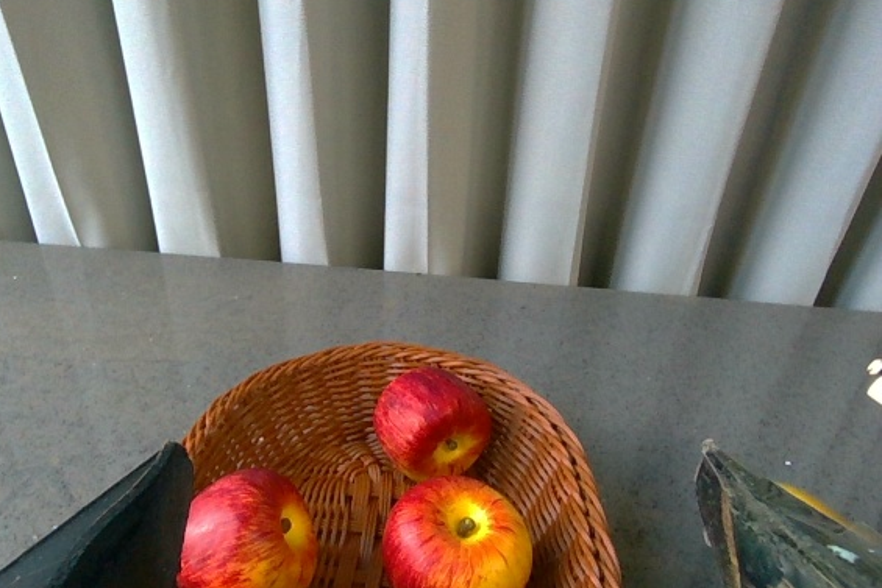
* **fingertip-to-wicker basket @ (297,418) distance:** 33.6 centimetres
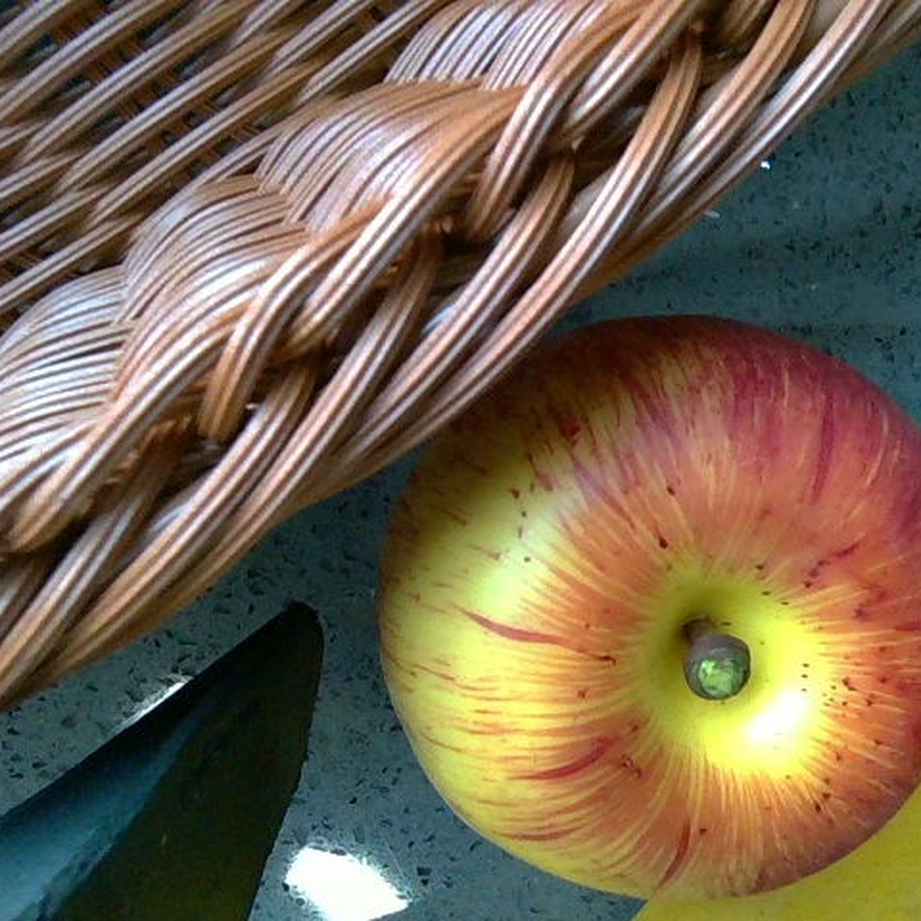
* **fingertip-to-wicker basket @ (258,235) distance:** 6.5 centimetres
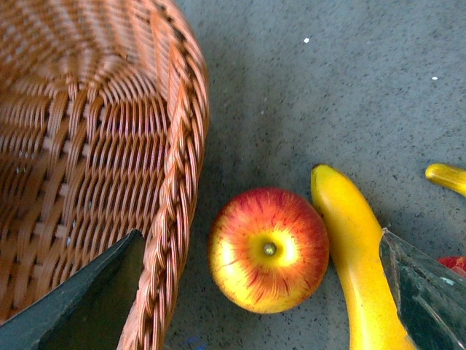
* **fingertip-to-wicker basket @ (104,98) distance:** 19.3 centimetres
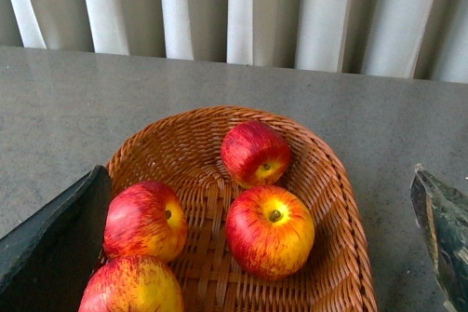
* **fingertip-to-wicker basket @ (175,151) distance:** 33.8 centimetres
